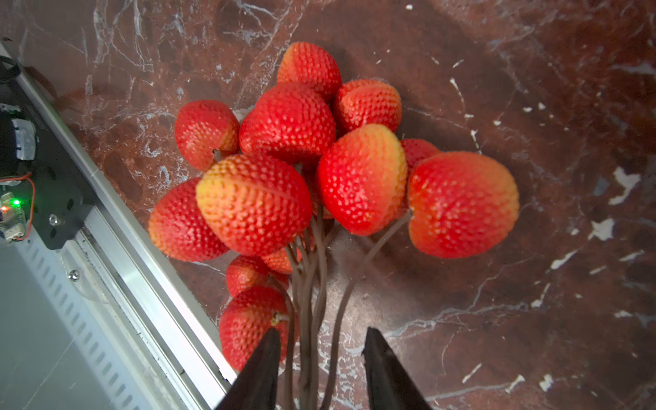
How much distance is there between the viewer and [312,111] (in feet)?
0.318

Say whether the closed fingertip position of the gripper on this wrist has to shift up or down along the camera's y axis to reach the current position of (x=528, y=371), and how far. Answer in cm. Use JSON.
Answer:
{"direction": "down", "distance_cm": 3.5}

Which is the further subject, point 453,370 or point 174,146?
point 174,146

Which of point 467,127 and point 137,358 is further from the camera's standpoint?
point 137,358

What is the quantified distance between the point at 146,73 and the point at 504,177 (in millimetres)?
250

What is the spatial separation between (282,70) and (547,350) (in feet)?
0.657

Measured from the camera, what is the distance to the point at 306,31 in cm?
15.2

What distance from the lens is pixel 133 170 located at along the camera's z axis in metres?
0.198

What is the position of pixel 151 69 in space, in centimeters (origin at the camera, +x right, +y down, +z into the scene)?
(-13.7, -10.4, 18.8)

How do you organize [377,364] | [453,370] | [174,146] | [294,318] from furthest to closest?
[174,146] → [453,370] → [294,318] → [377,364]

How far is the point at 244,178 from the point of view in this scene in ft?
0.250

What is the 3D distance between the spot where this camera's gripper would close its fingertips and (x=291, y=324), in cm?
2.1

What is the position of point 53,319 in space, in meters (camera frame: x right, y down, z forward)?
(-0.264, 0.106, 0.229)

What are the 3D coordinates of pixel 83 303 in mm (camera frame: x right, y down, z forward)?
(-221, 85, 216)

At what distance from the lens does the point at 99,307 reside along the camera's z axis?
0.210 m

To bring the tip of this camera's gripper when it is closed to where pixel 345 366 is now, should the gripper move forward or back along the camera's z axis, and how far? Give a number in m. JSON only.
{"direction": "forward", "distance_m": 0.060}

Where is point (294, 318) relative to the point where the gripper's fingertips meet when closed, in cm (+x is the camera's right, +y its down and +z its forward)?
(-1.2, 0.2, 1.9)

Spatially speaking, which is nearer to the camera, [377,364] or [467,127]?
[377,364]

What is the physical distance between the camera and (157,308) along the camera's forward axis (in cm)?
19.5

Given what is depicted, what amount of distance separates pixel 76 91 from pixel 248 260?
0.236 metres

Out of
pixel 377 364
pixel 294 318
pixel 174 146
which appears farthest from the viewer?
pixel 174 146

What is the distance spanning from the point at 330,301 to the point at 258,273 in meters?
0.054

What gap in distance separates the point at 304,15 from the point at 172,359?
0.268 metres

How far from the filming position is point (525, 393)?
0.128 meters

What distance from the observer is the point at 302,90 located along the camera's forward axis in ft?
0.330

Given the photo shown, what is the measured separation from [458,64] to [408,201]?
96mm

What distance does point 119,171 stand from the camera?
202 mm
